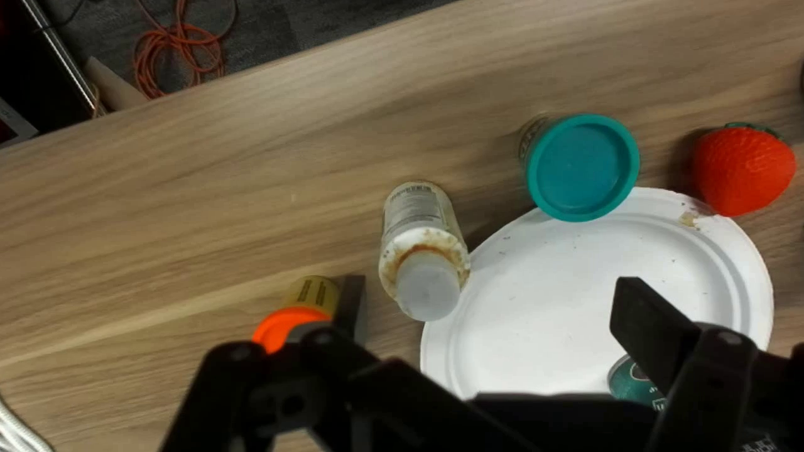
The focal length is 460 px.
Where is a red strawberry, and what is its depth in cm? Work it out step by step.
Pixel: (745, 170)
Endpoints: (723, 127), (759, 209)
Size in pixels = √((759 − 723)² + (209 − 127)²) = 90 px
True size ≈ 4.5 cm
Depth = focal length × true size / size in pixels = 460 × 4.5 / 90 = 23.0 cm
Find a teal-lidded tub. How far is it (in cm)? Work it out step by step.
Pixel: (583, 167)
Endpoints: (523, 170), (639, 165)
Size in pixels = √((639 − 523)² + (170 − 165)²) = 116 px
True size ≈ 5.1 cm
Depth = focal length × true size / size in pixels = 460 × 5.1 / 116 = 20.2 cm
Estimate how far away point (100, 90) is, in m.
1.293
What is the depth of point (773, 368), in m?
0.111
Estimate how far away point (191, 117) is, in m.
0.255
